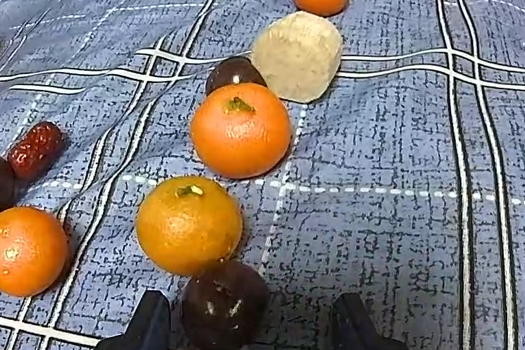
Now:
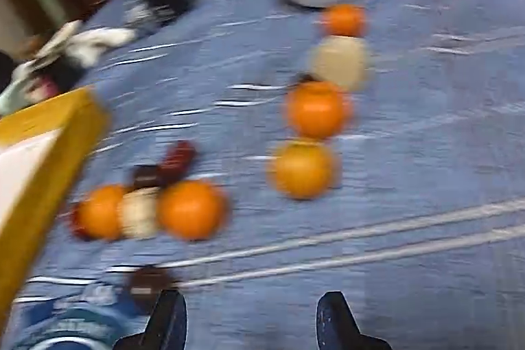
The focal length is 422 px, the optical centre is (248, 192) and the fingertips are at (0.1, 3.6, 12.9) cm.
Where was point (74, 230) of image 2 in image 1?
out of view
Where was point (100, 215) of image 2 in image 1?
out of view
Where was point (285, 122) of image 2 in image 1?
[188, 130]
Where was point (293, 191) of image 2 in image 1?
[159, 261]
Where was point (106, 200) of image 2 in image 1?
out of view
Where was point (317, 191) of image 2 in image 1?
[194, 272]
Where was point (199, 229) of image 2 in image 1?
[16, 282]
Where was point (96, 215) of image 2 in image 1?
out of view
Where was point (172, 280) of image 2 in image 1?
out of view
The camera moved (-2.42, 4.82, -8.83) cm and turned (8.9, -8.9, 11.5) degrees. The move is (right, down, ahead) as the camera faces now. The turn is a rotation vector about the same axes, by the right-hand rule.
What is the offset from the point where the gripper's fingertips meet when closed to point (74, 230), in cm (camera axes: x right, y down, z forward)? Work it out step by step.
Match in image 1: out of view, so can't triangulate
Depth by eye ≈ 26.5 cm
Right of the camera ≈ -11.7 cm
Down from the camera ≈ 2.6 cm
From the fingertips = (right, down, depth) - fingertips = (-11.7, 2.6, 26.5) - (0.1, 3.6, 12.9) = (-11.8, -1.0, 13.6) cm
Would the fingertips close on that exact spot? no
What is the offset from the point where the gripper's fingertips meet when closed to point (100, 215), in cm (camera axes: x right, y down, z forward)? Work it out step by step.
Match in image 1: out of view, so can't triangulate
Depth by eye ≈ 24.9 cm
Right of the camera ≈ -9.1 cm
Down from the camera ≈ 1.4 cm
From the fingertips = (right, down, depth) - fingertips = (-9.1, 1.4, 24.9) - (0.1, 3.6, 12.9) = (-9.2, -2.2, 12.0) cm
Would the fingertips close on that exact spot? no
